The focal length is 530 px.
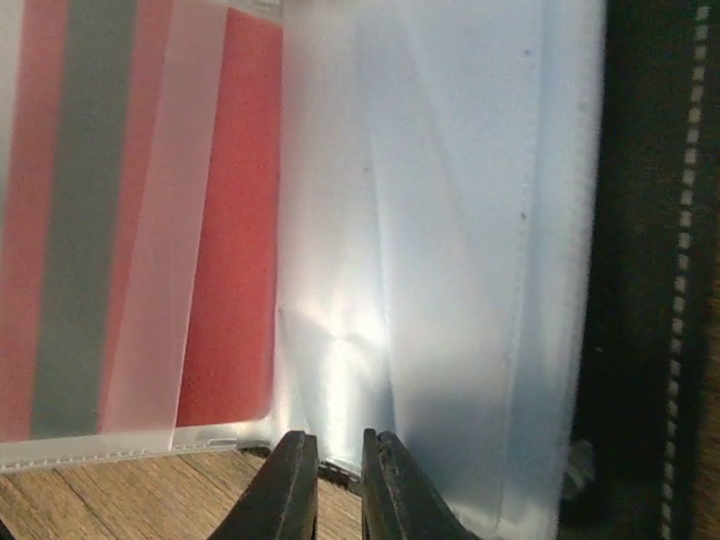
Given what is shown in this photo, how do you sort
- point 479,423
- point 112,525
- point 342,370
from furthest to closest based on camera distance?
point 112,525, point 342,370, point 479,423

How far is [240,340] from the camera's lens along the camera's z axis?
0.367 feet

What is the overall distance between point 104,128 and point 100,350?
4.0 centimetres

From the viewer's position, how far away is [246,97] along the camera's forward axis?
0.370ft

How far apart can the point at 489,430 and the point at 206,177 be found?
7.3 centimetres

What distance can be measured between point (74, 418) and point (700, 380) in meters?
0.102

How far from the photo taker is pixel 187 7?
99 millimetres

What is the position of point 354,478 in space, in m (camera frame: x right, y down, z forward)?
(-0.001, 0.043, 0.107)

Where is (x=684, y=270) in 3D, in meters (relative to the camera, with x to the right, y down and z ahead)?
(0.047, 0.000, 0.078)

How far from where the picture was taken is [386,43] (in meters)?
0.102

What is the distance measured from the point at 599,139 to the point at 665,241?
1.8cm

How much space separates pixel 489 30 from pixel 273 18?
0.054 meters

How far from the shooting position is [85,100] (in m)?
0.089

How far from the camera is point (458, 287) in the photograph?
0.089 m

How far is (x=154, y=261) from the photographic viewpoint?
10.1 cm

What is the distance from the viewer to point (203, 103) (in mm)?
105

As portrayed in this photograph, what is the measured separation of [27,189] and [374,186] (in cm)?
6.1

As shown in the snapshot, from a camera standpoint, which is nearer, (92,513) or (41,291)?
(41,291)

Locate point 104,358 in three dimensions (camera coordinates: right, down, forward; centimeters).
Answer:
(-4.7, 1.6, 9.4)

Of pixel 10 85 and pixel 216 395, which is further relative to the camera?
pixel 216 395

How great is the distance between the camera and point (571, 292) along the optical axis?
0.258 feet

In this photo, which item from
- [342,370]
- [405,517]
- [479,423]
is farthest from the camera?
[342,370]
